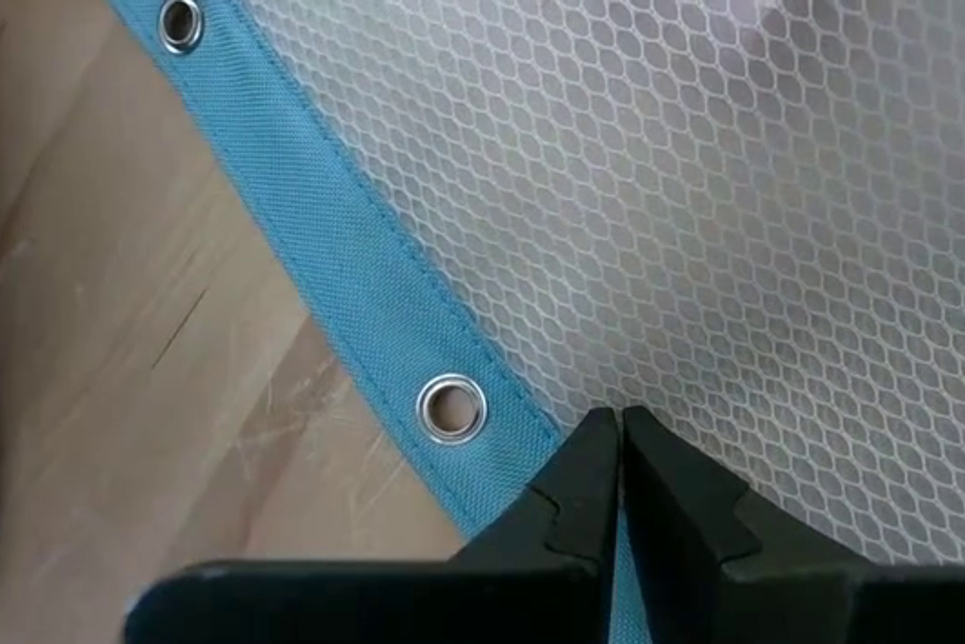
the metal grommet at <453, 402> how wide
Use mm. -> Roughly 13 mm.
How far into the scene is the metal grommet at <453, 402>, counting from the camera (mm)? -> Roughly 113 mm.
